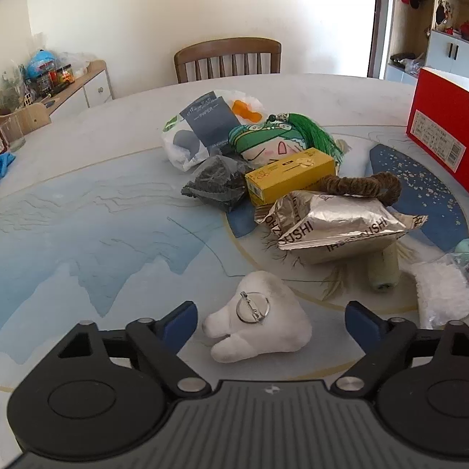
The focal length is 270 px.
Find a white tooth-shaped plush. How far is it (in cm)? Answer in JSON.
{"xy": [255, 324], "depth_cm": 14.0}
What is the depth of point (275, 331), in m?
0.139
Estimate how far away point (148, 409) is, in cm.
4.7
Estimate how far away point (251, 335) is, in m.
0.139
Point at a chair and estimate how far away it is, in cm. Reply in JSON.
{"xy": [227, 57], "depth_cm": 97.4}
